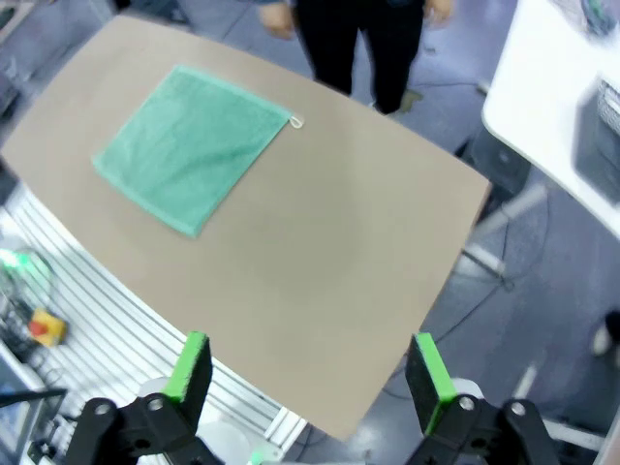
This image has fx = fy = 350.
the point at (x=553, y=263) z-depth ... 156.6 cm.
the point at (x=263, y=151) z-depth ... 69.4 cm.
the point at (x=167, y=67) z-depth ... 76.2 cm.
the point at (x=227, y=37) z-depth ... 191.1 cm.
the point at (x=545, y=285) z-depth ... 153.6 cm.
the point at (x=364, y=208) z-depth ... 66.6 cm.
